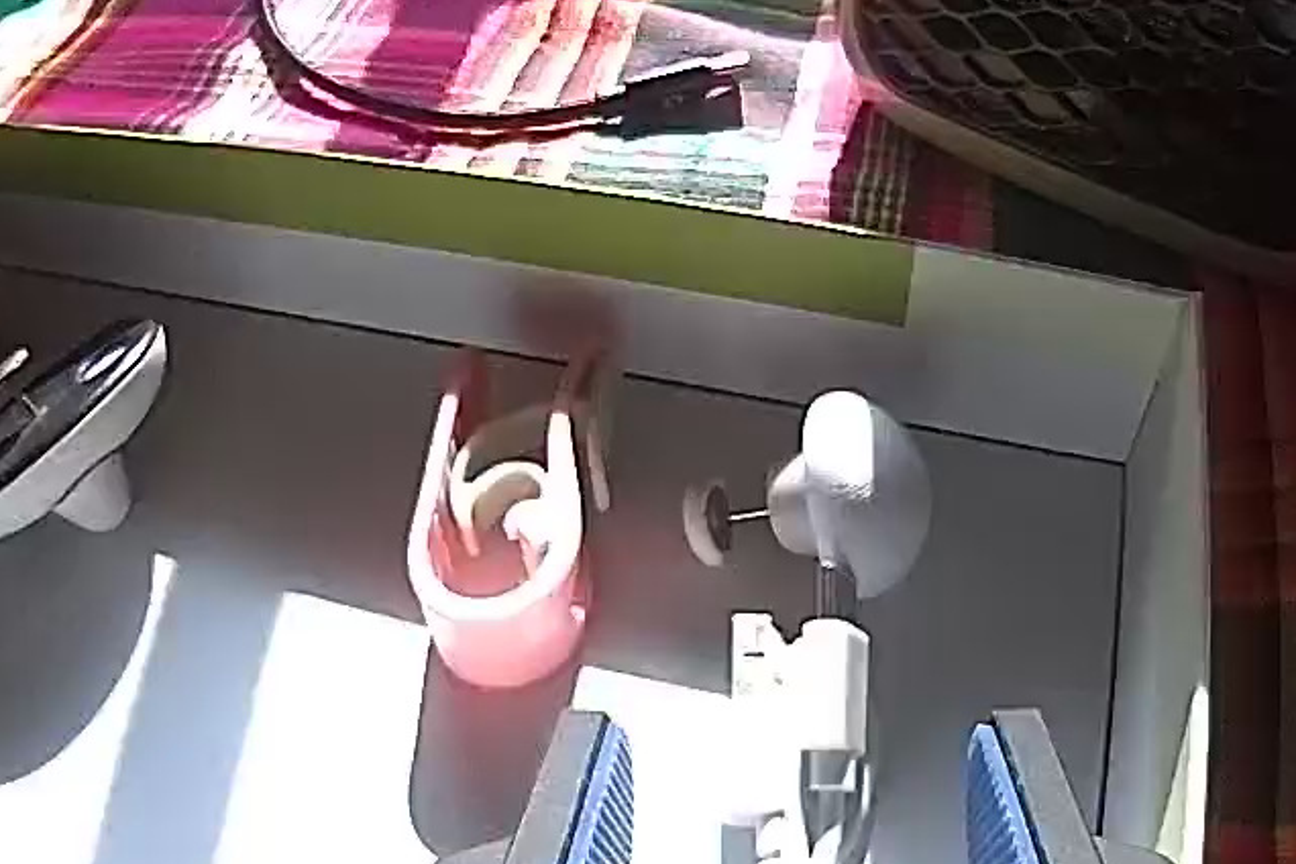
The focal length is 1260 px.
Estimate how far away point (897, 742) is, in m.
0.152
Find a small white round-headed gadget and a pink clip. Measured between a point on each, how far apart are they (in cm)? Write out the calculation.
Small white round-headed gadget: pixel (43, 449), depth: about 14.9 cm
Pink clip: pixel (496, 569), depth: about 15.2 cm
Gap in the image plane: about 6.6 cm
Depth gap = 15.2 - 14.9 = 0.3 cm
Total distance = sqrt(gap in the image plane^2 + depth gap^2) = sqrt(6.6^2 + 0.3^2) = 6.6 cm
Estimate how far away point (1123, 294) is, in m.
0.157
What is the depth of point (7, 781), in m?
0.141
